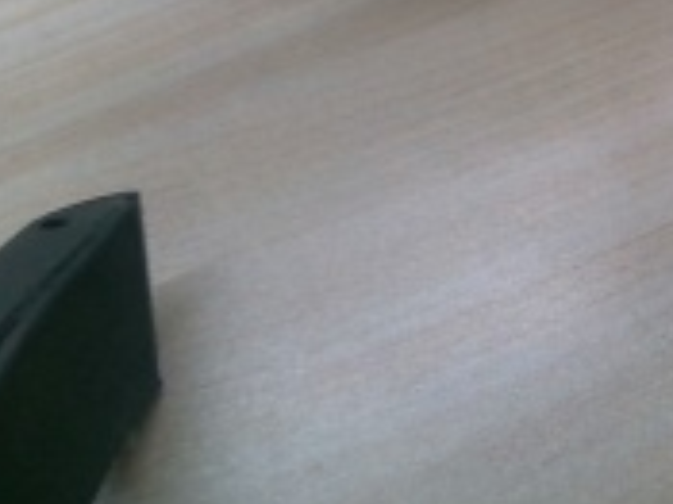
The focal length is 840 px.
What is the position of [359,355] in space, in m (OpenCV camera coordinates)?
(0.004, 0.015, 0.122)

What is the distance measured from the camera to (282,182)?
0.136 metres

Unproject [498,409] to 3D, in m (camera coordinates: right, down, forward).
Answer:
(0.023, 0.022, 0.118)

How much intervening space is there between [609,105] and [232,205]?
65 mm

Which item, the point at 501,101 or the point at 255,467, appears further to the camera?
the point at 501,101

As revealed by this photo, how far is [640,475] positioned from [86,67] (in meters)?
0.112

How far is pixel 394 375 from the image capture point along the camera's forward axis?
0.121 meters

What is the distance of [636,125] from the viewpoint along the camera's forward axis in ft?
0.447

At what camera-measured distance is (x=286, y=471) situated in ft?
0.382

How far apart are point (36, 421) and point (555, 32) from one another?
0.110 m

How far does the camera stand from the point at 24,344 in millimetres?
73

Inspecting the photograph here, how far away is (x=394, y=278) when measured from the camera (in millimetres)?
127

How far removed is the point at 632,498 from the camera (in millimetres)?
112

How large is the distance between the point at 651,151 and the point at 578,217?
0.018 metres

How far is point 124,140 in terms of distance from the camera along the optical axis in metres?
0.142

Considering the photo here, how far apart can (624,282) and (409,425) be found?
39mm

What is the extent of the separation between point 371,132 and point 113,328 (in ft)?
0.209

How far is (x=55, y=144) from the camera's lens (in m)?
0.142

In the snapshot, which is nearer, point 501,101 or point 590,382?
point 590,382

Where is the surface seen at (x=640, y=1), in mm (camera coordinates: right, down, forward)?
(56, -46, 147)
